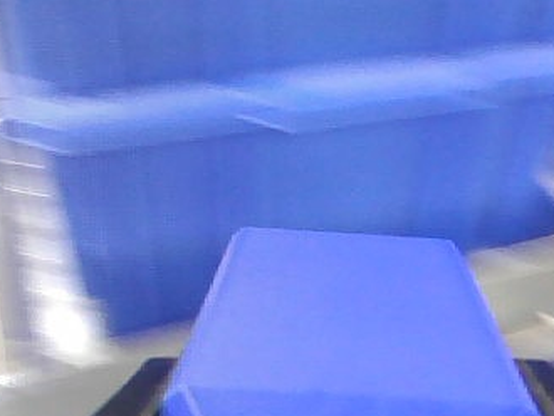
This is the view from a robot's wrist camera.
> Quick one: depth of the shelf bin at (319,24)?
Somewhere near 46.5 centimeters.
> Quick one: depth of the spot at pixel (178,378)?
Somewhere near 10.1 centimeters.
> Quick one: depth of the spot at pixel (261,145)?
Somewhere near 47.9 centimeters.
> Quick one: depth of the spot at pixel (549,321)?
Somewhere near 63.2 centimeters.
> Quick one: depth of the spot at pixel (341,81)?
Somewhere near 48.1 centimeters.
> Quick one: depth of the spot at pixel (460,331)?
Somewhere near 11.3 centimeters.
